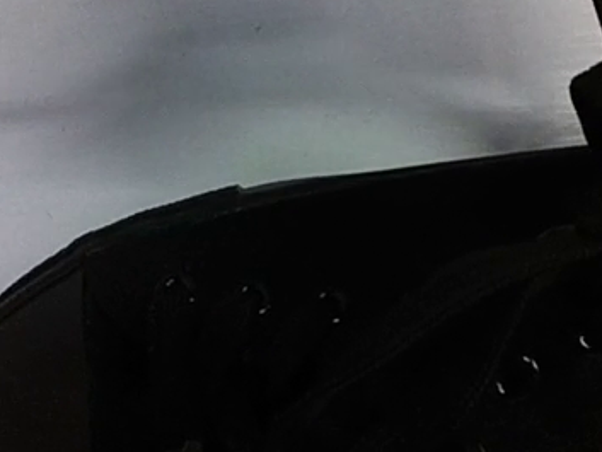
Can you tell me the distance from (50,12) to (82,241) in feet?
0.383

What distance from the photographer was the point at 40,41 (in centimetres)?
19.2

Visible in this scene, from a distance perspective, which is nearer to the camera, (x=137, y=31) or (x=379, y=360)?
(x=379, y=360)

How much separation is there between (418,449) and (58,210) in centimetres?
13.2

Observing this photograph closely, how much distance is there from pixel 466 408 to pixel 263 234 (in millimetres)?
53

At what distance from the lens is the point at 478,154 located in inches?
6.15

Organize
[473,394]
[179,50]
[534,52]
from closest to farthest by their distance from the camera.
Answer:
[473,394] → [534,52] → [179,50]

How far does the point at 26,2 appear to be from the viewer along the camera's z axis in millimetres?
198

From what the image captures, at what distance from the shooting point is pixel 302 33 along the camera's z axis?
0.174m

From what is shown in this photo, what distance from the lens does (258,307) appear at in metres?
0.113

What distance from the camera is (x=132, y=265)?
118 mm

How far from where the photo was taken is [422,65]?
165mm

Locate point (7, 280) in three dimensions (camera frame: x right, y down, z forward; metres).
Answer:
(-0.096, 0.019, 0.174)

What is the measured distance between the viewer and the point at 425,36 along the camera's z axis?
166mm

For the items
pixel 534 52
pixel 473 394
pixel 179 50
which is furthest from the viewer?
pixel 179 50

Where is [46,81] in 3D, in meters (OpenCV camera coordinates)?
(-0.090, -0.049, 0.187)

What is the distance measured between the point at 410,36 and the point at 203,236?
0.305ft

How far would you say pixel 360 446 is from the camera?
0.331 feet

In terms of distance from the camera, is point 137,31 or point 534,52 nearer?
point 534,52

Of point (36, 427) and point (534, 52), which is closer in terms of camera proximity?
point (36, 427)

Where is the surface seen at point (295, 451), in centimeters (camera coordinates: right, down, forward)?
(-0.1, 4.3, 10.5)

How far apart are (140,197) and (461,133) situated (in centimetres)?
9.6

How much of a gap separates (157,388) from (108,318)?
18mm
